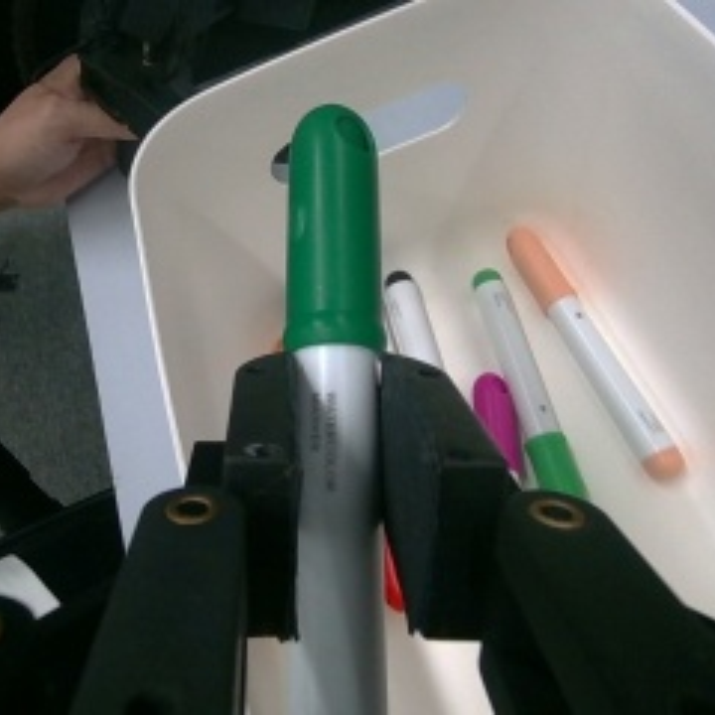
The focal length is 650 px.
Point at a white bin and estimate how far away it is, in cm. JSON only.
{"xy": [612, 138], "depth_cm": 25.0}
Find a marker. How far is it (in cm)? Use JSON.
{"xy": [650, 439], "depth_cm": 26.3}
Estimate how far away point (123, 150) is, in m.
0.41
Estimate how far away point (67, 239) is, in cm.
138.2
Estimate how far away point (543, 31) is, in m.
0.24
